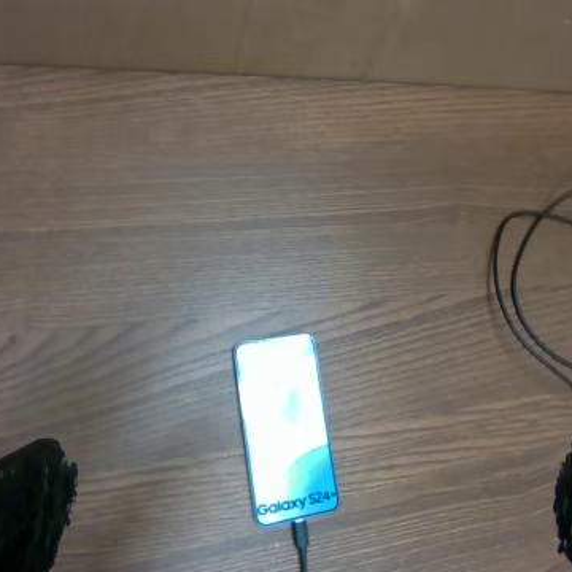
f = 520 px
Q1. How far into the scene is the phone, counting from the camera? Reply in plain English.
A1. 46.0 centimeters.

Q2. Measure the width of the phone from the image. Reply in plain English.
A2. Just about 7.3 centimeters.

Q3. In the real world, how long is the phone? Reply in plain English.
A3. That's around 15.9 centimeters.

